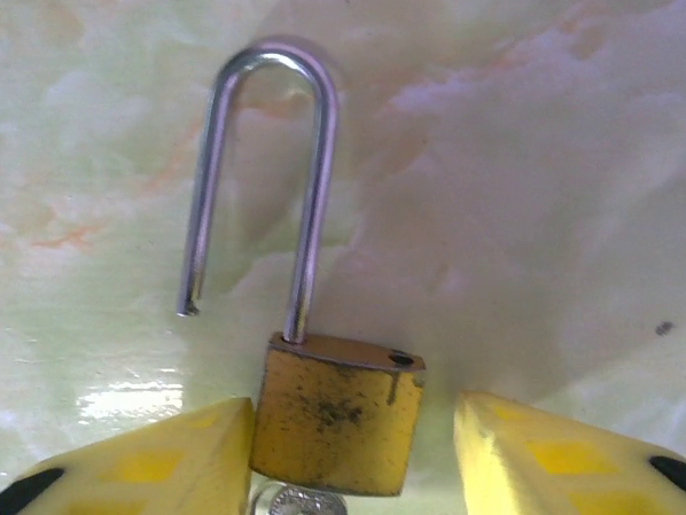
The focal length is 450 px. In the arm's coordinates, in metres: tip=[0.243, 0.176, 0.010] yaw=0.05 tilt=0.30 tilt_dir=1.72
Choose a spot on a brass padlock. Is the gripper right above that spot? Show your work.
Brass padlock: at (336, 423)
Where the gripper would land: (354, 415)
Gap right in the image: about -0.003 m
Gap up in the image: about 0.004 m
Image right, in the arm's axes = (cos(yaw), sin(yaw)) = (cos(0.05), sin(0.05)) = (0.999, 0.050)
Image up, in the arm's axes = (-sin(yaw), cos(yaw)) = (-0.050, 0.999)
Move = gap right * image right + gap up * image up = -0.003 * (0.999, 0.050) + 0.004 * (-0.050, 0.999) = (-0.003, 0.004) m
New position = tip + move = (0.243, 0.176) + (-0.003, 0.004) = (0.240, 0.180) m
Distance to move = sqrt((-0.003)^2 + 0.004^2) = 0.005 m
Lined up (within 0.02 m)? 0.005 < 0.02, so yes
